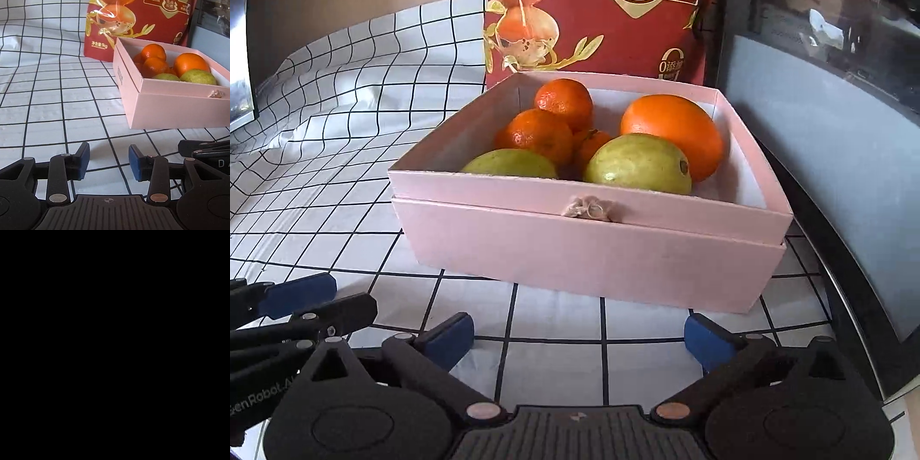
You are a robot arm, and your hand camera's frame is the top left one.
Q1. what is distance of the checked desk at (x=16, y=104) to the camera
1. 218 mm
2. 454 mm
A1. 1

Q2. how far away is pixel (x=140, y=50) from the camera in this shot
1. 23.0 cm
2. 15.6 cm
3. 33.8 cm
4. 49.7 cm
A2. 3

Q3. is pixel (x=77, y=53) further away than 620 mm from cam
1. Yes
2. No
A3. 2

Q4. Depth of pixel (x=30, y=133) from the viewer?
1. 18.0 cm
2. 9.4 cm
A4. 1

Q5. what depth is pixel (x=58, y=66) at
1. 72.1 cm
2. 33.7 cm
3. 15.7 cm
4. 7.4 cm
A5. 2

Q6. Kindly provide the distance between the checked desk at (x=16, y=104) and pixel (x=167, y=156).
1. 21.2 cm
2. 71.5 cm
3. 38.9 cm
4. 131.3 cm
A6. 1

